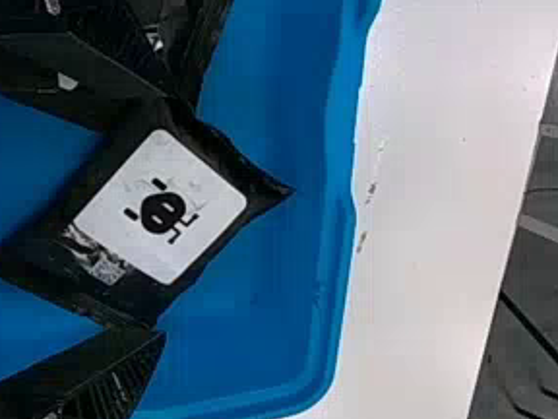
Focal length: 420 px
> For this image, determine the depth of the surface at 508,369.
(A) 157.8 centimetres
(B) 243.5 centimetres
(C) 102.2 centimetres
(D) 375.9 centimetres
(A)
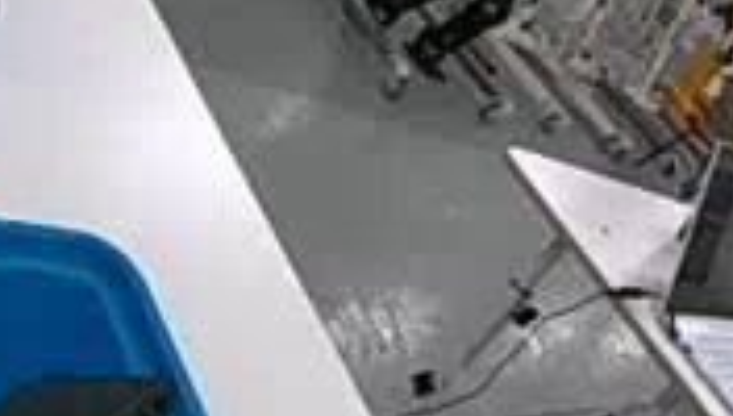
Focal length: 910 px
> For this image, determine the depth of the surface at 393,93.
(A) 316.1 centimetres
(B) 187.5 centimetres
(A)
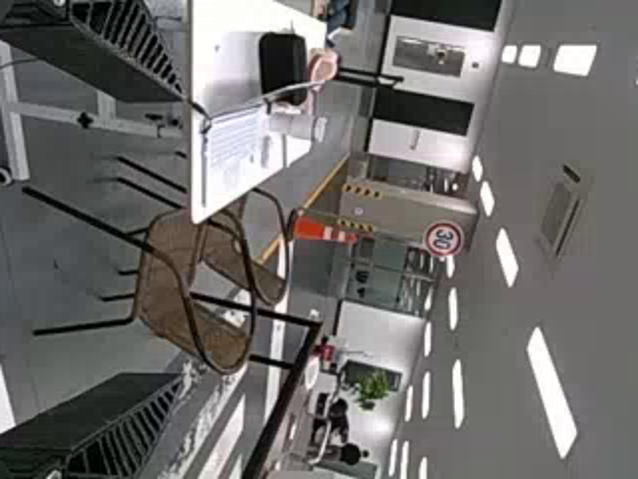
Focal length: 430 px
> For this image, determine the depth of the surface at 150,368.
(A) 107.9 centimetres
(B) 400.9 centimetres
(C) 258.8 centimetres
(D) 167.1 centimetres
(C)
